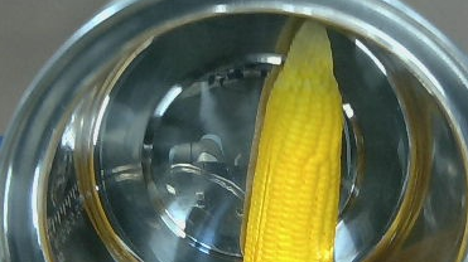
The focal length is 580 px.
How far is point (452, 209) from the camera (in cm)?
30.0
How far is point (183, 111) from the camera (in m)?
0.344
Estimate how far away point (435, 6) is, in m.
0.375
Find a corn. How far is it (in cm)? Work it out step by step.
Location: (293, 194)
Opposite edges: (250, 179), (339, 188)
Size in the image = √((339 - 250)² + (188 - 179)²) = 89 px
Actual size ≈ 4.8 cm
Distance = focal length × actual size / size in the image = 580 × 4.8 / 89 = 31.3 cm
